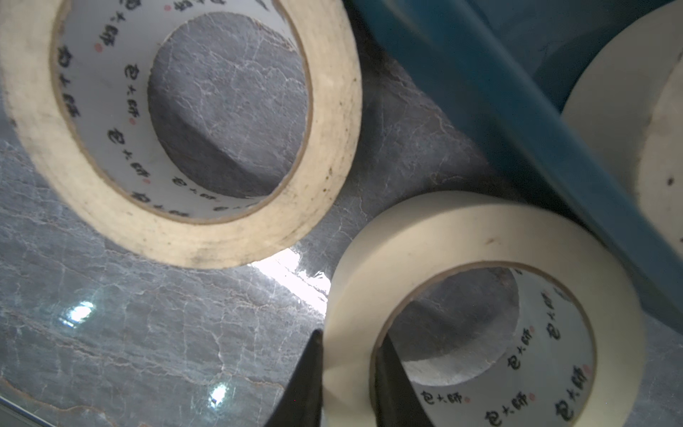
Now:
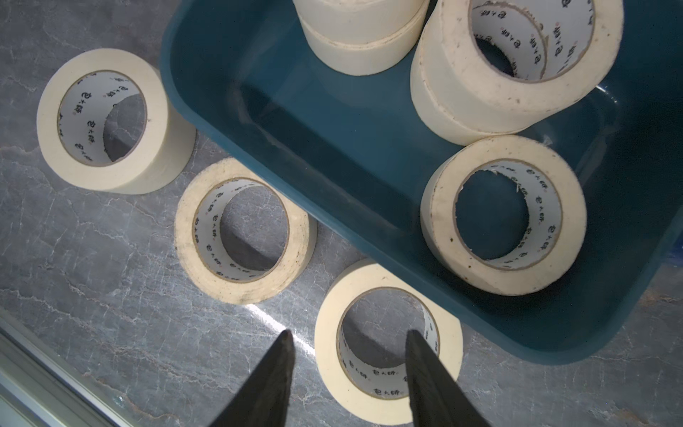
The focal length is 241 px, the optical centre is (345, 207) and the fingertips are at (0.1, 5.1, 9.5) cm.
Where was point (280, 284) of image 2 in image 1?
[284, 234]
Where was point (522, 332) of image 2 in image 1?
out of view
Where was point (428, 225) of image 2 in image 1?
[628, 144]
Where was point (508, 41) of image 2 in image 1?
out of view
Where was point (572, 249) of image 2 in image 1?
out of view
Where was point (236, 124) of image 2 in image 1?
out of view
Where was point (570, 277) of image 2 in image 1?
out of view
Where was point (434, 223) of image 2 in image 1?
[647, 140]
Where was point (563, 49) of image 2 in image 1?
out of view
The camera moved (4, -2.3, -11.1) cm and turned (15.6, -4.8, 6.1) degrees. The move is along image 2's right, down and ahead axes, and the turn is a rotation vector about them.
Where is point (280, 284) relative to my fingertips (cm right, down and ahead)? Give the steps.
In image 1: (284, 234)
Lens distortion: small
Without the rotation = (284, 234) rotated by (-15.6, 4.8, -6.1) degrees = (308, 309)
Parallax in x = 308 − 280 = 28 px
Pixels from centre = 308 − 345 = -37 px
Depth = (focal length × move right − pixels from centre × move ahead) / parallax = (241 × 4 − (-37) × (-11.1)) / 28 = (964 − 410.7) / 28 = 553.3 / 28 = 19.8 cm
Right of the camera ≈ -5.4 cm
Down from the camera ≈ 5.9 cm
From the fingertips = (right, down, depth) − fingertips = (-5.4, 5.9, 19.8) − (0.1, 5.1, 9.5) = (-5.5, 0.8, 10.3) cm
Would closing now pinch that exact spot? no
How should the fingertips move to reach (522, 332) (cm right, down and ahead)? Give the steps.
In image 1: out of view, so can't triangulate
Depth ≈ 17.3 cm
Right of the camera ≈ 12.7 cm
Down from the camera ≈ 8.4 cm
From the fingertips = (right, down, depth) − fingertips = (12.7, 8.4, 17.3) − (0.1, 5.1, 9.5) = (12.6, 3.3, 7.8) cm
Would closing now pinch that exact spot? no
